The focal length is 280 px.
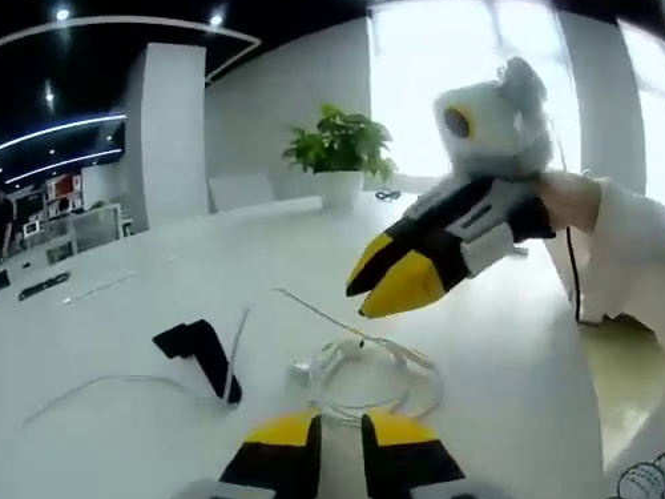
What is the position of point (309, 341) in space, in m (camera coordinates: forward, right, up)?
(0.188, -0.016, -0.064)

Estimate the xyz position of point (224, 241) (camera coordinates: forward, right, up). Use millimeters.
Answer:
(522, -212, 19)

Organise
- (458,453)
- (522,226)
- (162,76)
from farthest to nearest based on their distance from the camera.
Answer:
(162,76), (522,226), (458,453)

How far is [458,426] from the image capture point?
0.106 meters

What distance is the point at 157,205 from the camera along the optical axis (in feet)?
7.177

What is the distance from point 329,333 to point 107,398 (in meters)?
0.166

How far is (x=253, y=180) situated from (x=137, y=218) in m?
1.497

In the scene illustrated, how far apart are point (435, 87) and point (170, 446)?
243.1 cm

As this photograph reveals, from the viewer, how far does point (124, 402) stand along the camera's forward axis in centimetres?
11.4

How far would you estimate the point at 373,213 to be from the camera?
76.9 cm

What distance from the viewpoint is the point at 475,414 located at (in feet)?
0.365

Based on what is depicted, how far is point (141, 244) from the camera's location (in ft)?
1.905

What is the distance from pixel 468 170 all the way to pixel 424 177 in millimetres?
2066

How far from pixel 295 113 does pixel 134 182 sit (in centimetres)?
165.6

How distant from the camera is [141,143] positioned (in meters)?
1.929

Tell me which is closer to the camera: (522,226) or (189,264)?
(522,226)

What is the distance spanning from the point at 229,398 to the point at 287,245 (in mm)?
339

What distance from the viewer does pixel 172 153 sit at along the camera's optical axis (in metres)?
2.226

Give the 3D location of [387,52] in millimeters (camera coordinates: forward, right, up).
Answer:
(1956, 458, 1725)

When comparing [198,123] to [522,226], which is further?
[198,123]

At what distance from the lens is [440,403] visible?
123 mm

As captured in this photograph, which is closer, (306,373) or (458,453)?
(458,453)

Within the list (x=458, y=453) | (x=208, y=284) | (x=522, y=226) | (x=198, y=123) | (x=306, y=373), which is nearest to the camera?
(x=458, y=453)
